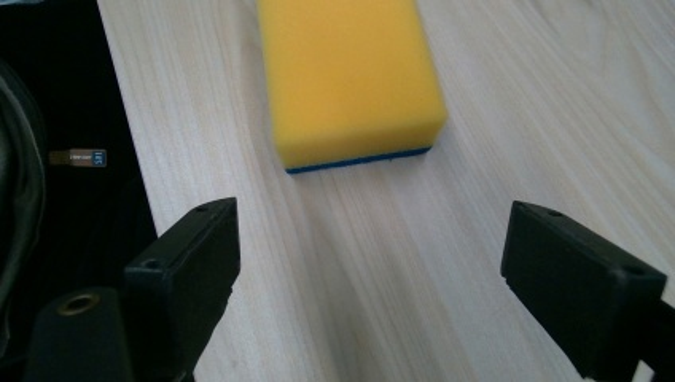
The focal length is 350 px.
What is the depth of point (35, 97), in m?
0.27
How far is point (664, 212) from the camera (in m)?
0.16
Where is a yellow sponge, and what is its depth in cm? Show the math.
Location: (355, 94)
Endpoints: (268, 87), (432, 64)
Apparent size = sqrt((432 - 268)^2 + (87 - 64)^2) = 166 px
Actual size ≈ 6.8 cm
Depth = focal length * actual size / apparent size = 350 * 6.8 / 166 = 14.3 cm
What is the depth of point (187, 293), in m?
0.07
